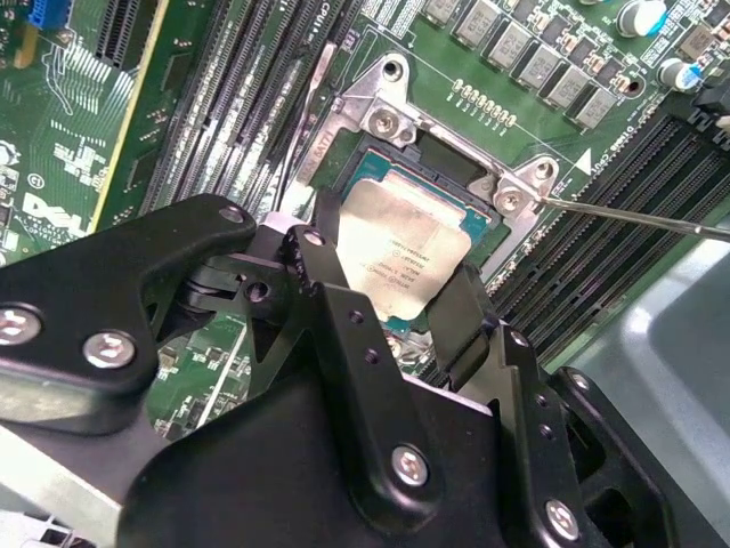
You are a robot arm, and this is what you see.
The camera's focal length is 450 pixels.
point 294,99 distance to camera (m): 0.132
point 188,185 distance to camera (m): 0.145
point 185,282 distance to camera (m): 0.097
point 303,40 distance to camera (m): 0.124
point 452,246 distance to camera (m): 0.143
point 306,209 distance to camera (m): 0.150
